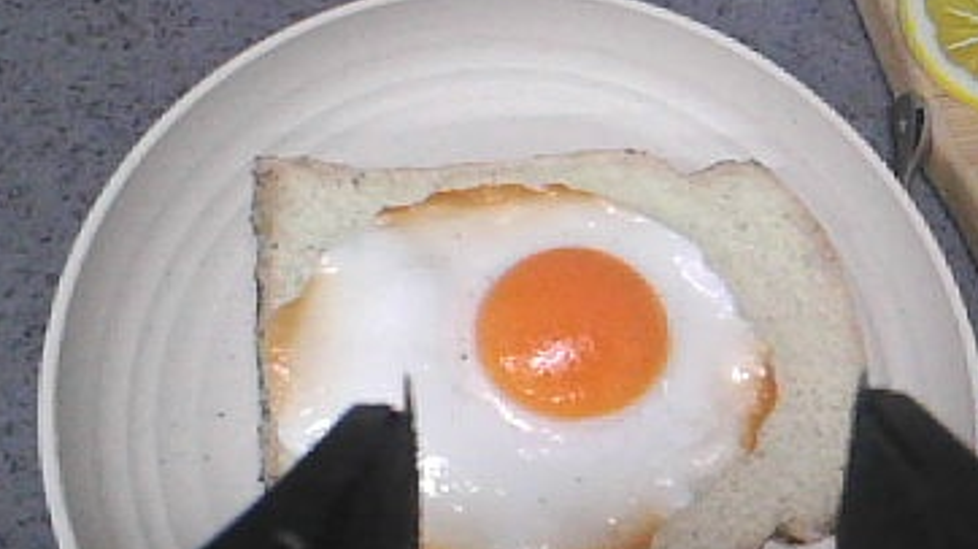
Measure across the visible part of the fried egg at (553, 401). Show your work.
Real span ≈ 8.9 cm
Edges: (359, 231), (676, 509)
Span in pixels = √((676 - 359)² + (509 - 231)²) = 422 px
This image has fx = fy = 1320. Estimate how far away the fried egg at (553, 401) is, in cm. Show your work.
Depth = focal length × real span / span in pixels = 1320 × 8.9 / 422 = 27.8 cm
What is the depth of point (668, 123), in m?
0.333
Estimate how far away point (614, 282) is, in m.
0.288
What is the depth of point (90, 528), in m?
0.249
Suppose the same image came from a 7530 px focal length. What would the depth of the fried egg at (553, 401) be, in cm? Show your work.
Depth = focal length × real span / span in pixels = 7530 × 8.9 / 422 = 158.8 cm
